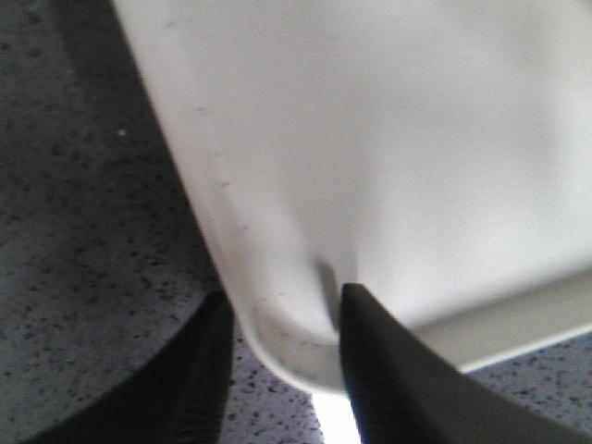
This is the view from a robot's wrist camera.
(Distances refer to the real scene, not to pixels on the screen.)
### What is the Euclidean distance between the spot at (166, 138) and the spot at (499, 54)?
9.8cm

### How much distance separates the camera from the spot at (166, 138)?
12.9cm

### Looking at this photo, what's the depth of the spot at (78, 151)?
12.8cm

### How far from the camera would you say the spot at (562, 60) is?
13.2cm

### Quick one: depth of the spot at (250, 238)?
13.7cm

### depth from camera for the spot at (158, 46)
12.5cm

### Give me the direct distance from the spot at (250, 238) to the spot at (562, 60).
10.4cm

